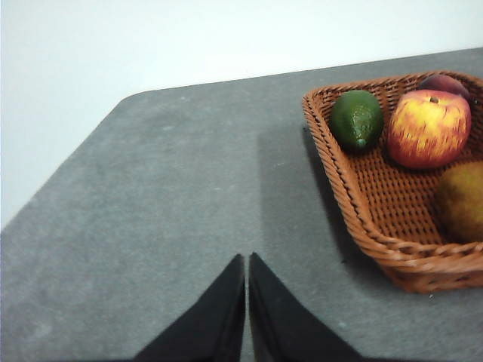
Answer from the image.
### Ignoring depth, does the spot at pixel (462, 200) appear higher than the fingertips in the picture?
Yes.

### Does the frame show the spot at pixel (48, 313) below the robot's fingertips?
Yes.

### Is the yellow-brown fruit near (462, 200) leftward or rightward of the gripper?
Should be right.

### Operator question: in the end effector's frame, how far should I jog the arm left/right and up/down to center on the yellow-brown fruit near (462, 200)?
The gripper should go 14.7 centimeters to the right and 2.4 centimeters down.

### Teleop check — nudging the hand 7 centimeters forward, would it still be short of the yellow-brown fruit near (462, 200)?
yes

